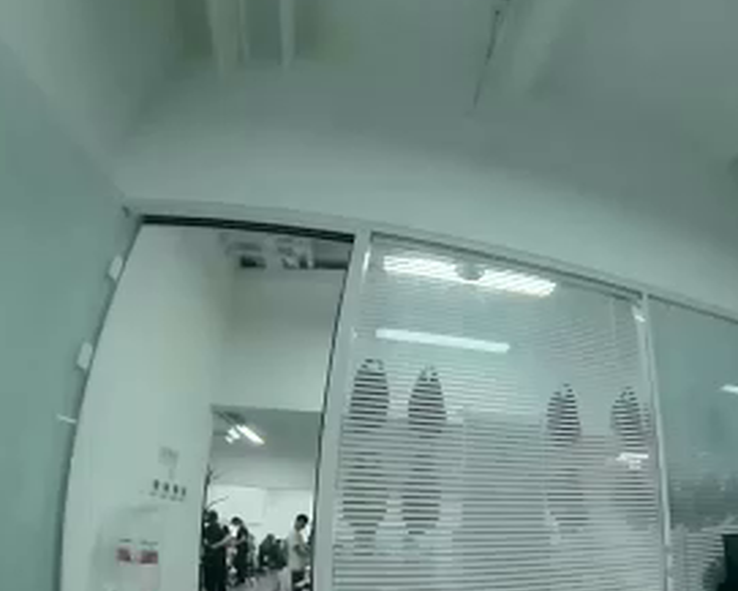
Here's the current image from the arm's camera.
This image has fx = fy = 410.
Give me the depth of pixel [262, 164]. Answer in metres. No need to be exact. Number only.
1.8

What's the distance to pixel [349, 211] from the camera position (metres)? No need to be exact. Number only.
1.7

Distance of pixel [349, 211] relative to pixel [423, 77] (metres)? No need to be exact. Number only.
1.0

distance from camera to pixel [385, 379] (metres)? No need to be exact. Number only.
1.4

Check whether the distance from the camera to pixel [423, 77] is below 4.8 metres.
yes

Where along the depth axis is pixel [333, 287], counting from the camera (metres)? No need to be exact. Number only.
3.3

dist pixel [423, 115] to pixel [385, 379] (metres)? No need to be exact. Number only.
1.3

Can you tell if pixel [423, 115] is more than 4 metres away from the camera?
no

